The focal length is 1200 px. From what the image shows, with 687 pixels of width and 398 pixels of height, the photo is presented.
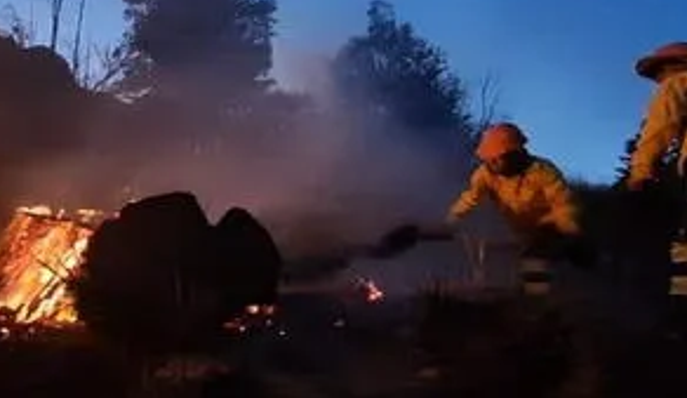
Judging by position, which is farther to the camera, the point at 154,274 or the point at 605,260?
the point at 605,260

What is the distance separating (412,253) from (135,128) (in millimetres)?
7948

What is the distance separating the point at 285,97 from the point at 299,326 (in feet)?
68.0

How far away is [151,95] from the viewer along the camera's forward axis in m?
26.2

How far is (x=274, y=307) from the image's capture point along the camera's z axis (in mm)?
8690

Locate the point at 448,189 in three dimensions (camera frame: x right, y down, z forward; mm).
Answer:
(1781, -165, 20633)

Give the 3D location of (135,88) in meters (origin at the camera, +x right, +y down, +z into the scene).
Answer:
(-5.38, -2.86, 30.65)

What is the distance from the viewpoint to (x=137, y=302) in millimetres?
7554

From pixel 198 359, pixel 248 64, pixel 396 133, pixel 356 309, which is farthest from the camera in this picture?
pixel 248 64

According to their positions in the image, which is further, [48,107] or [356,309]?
[48,107]

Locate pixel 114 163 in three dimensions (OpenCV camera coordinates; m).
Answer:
(-3.39, -0.52, 17.53)

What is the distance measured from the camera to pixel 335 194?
1606cm

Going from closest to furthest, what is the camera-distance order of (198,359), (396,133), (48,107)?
(198,359) < (48,107) < (396,133)

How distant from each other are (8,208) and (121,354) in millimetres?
8366

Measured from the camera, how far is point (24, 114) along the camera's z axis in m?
18.4

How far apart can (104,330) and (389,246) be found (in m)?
2.93

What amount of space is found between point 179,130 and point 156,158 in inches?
112

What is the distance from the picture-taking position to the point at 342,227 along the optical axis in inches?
553

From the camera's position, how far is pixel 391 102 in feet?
107

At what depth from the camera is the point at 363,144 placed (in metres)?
21.9

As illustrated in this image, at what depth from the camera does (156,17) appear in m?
31.9

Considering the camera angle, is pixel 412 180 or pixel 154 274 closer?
pixel 154 274

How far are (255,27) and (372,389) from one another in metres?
26.3
